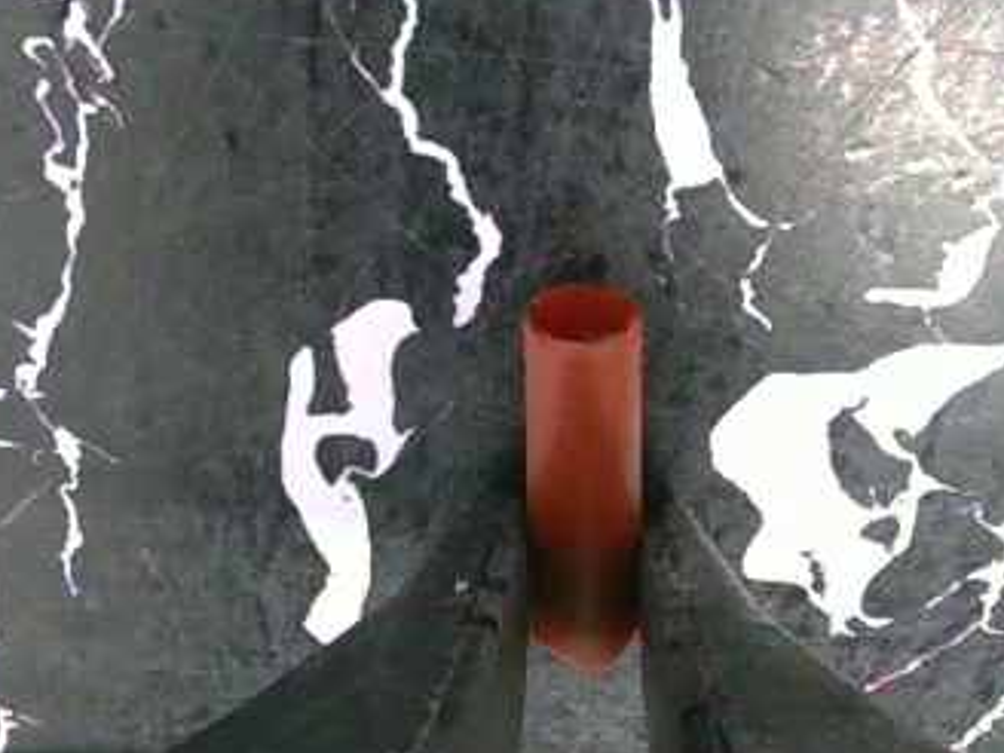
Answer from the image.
Input: open gripper how much for the red marker cap?
Output: 11 millimeters
